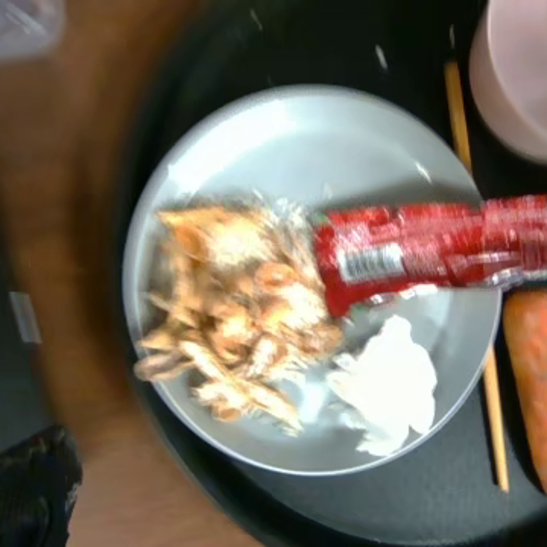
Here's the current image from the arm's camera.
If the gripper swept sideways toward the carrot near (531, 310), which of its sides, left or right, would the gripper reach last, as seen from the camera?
Right.
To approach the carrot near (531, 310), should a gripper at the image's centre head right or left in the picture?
Right.
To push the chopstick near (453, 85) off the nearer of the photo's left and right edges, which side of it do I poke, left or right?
Left.
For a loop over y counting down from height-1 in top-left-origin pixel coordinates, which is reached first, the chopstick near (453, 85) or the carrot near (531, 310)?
The carrot.
